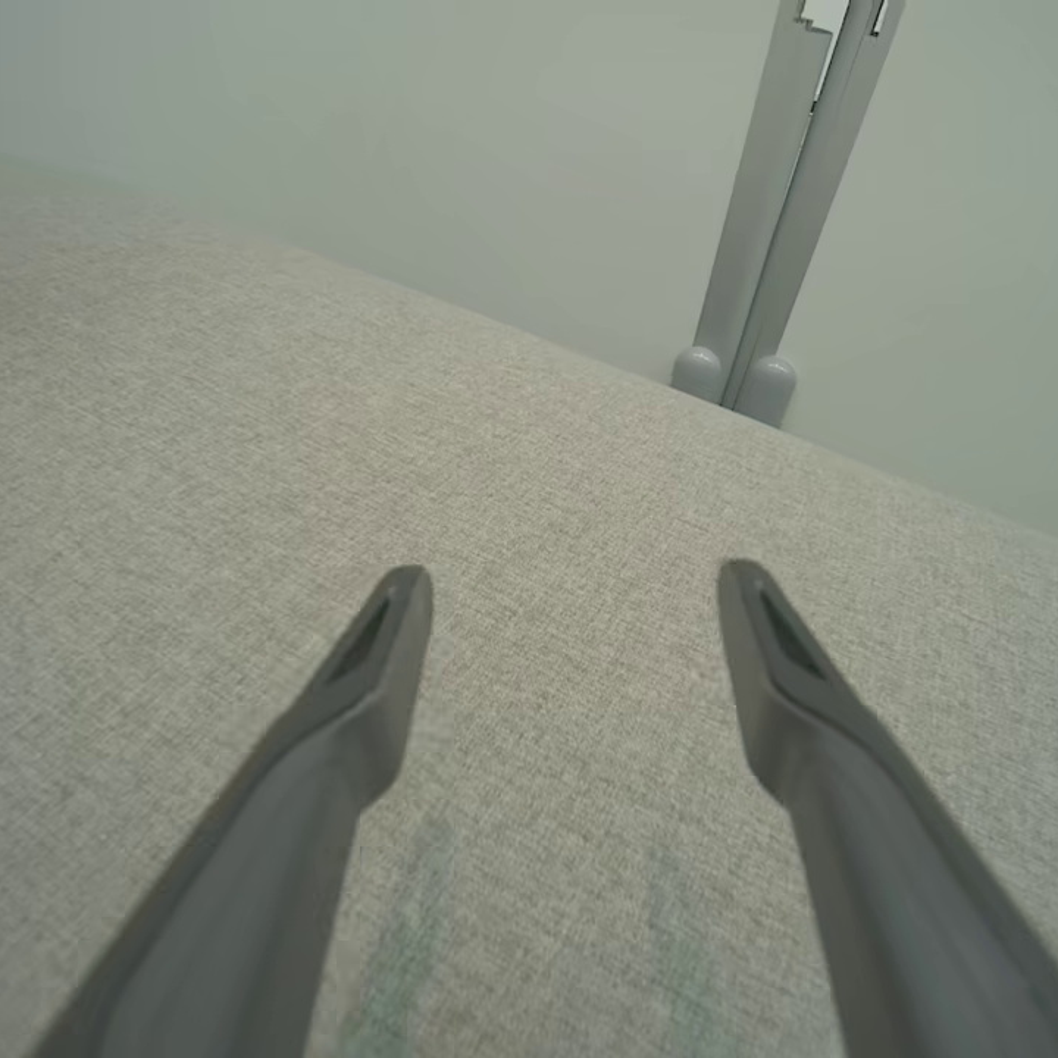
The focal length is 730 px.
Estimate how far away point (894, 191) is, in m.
0.480
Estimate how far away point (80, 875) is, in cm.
13.4
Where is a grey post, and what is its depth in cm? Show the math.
Position in the image: (785, 221)
Opposite edges: (734, 182), (830, 210)
Size in pixels = √((830 - 734)² + (210 - 182)²) = 100 px
True size ≈ 7.0 cm
Distance from the camera = focal length × true size / size in pixels = 730 × 7.0 / 100 = 51.1 cm
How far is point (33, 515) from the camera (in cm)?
19.8
